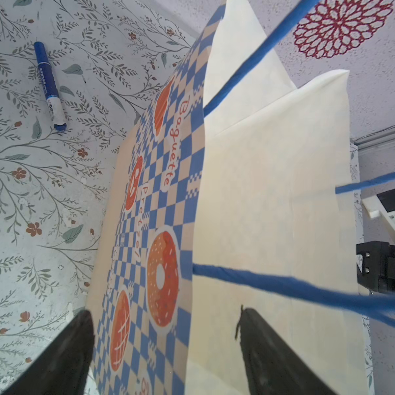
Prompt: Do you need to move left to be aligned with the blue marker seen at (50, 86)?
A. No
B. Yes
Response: B.

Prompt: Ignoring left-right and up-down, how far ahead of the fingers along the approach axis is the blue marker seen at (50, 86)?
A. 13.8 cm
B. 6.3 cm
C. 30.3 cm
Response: C.

